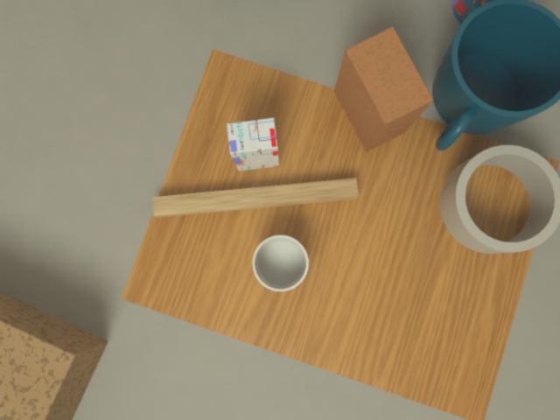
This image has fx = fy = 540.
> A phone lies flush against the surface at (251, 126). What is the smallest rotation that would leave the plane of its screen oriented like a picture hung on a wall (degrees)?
89°
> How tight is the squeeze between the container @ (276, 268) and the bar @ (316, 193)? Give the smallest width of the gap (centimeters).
3.1 cm
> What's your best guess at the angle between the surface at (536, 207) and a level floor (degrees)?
90°
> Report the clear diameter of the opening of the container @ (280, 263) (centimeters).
4.4 cm
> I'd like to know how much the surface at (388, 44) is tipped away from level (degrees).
0°
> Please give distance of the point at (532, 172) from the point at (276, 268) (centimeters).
24.5 cm
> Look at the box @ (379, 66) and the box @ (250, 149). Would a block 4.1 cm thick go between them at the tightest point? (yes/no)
yes
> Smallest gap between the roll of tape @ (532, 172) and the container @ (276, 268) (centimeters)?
13.3 cm
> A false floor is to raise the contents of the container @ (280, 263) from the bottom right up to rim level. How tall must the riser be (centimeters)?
3.5 cm
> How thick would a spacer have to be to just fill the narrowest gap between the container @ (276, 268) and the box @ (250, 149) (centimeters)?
6.8 cm
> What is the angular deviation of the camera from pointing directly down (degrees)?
6°
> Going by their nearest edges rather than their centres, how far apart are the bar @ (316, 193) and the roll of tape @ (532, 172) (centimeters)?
7.9 cm
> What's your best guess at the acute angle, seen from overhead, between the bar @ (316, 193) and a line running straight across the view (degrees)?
5°
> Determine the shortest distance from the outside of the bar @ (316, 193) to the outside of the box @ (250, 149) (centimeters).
1.9 cm
